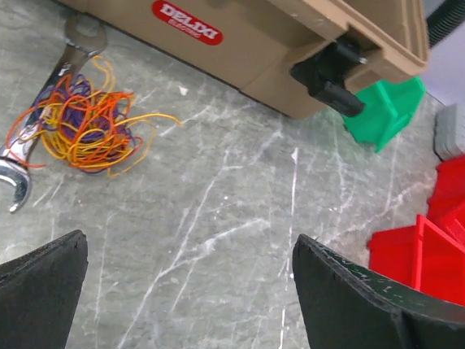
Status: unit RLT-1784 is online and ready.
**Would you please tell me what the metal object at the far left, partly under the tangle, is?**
A wrench.

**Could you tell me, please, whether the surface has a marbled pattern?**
Yes, it does.

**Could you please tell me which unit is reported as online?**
RLT-1784

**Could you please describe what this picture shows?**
A gripper's dark fingers are over a grey marbled surface that holds a wrench, a tangle of colourful strands, a tan object with a red label, and some red and green items.

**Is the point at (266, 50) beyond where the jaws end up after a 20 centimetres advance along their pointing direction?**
yes

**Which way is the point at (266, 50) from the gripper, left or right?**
right

